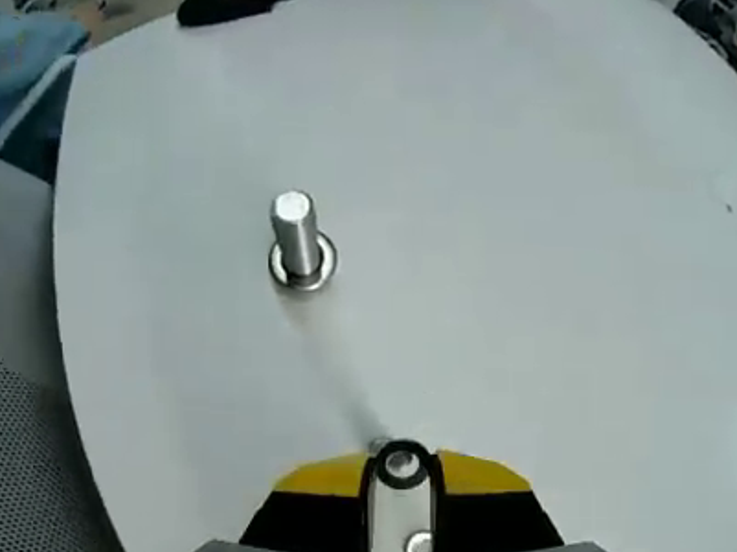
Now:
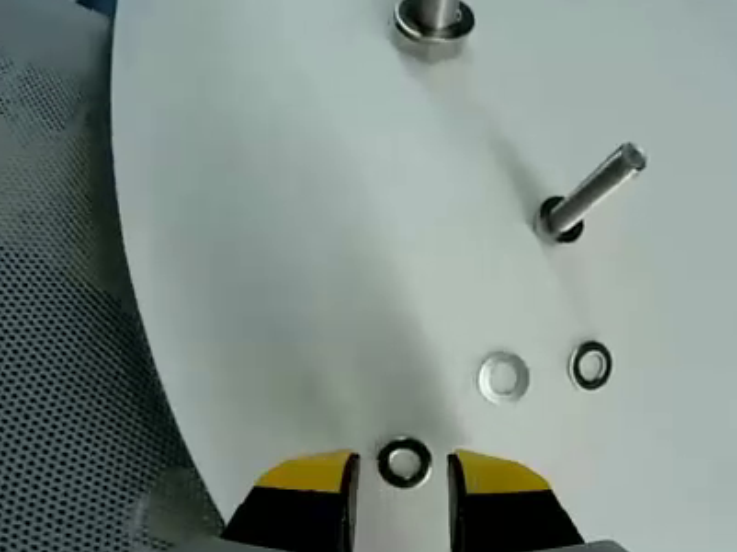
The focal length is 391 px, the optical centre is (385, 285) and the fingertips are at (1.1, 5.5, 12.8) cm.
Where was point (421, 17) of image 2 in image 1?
[289, 267]
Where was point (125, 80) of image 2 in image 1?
[66, 264]
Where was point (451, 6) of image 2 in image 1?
[312, 257]
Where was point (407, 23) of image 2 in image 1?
[278, 267]
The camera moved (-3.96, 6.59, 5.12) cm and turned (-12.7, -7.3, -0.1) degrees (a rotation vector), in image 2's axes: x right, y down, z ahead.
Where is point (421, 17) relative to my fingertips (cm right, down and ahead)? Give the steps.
Same point in image 1: (289, 267)
Lens distortion: too large to triangulate
Depth ≈ 14.1 cm
Right of the camera ≈ 1.6 cm
Down from the camera ≈ -11.7 cm
From the fingertips = (right, down, depth) - fingertips = (1.6, -11.7, 14.1) - (1.1, 5.5, 12.8) = (0.5, -17.2, 1.3) cm
If I closed now, would that point be between the fingertips? no
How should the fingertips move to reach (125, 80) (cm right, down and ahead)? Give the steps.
Same point in image 1: (66, 264)
Lens distortion: too large to triangulate
Depth ≈ 16.7 cm
Right of the camera ≈ -15.2 cm
Down from the camera ≈ -12.0 cm
From the fingertips = (right, down, depth) - fingertips = (-15.2, -12.0, 16.7) - (1.1, 5.5, 12.8) = (-16.3, -17.5, 3.9) cm
If I closed now, would that point be between the fingertips? no
